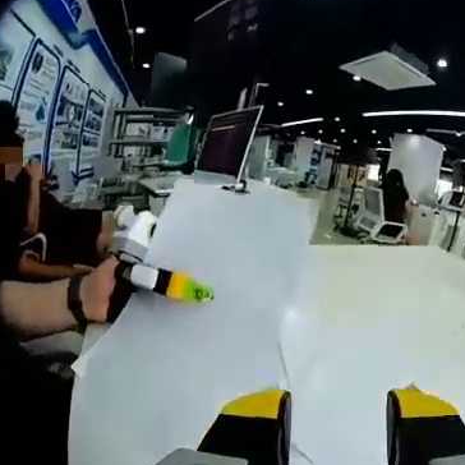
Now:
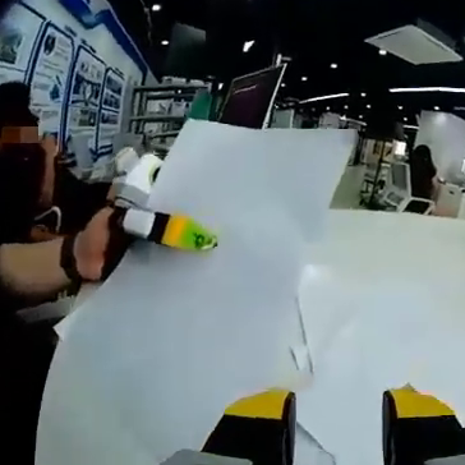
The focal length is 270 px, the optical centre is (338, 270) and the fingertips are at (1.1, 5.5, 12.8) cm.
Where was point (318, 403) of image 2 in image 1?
[302, 424]
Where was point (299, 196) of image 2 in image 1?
[280, 249]
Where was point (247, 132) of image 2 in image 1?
[232, 194]
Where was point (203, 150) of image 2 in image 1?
[195, 211]
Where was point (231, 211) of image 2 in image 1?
[220, 263]
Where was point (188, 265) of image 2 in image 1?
[187, 312]
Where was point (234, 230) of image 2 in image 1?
[226, 283]
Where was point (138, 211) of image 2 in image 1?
[143, 266]
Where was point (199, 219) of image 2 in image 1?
[197, 275]
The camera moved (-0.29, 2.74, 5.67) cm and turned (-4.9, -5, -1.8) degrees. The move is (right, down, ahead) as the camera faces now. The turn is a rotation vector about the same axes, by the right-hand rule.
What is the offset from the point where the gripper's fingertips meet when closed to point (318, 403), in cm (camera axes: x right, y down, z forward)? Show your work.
Match in image 1: (302, 424)
Lens distortion: too large to triangulate
Depth by eye ≈ 17.6 cm
Right of the camera ≈ -1.4 cm
Down from the camera ≈ 9.5 cm
Offset = (right, down, depth) − fingertips = (-1.4, 9.5, 17.6) − (1.1, 5.5, 12.8) = (-2.5, 4.0, 4.8) cm
Is that point where the fingertips would close? no
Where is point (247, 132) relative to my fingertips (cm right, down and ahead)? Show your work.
Match in image 1: (232, 194)
Lens distortion: too large to triangulate
Depth by eye ≈ 22.9 cm
Right of the camera ≈ -8.9 cm
Down from the camera ≈ -13.6 cm
Offset = (right, down, depth) − fingertips = (-8.9, -13.6, 22.9) − (1.1, 5.5, 12.8) = (-10.0, -19.1, 10.1) cm
Is that point where the fingertips would close? no
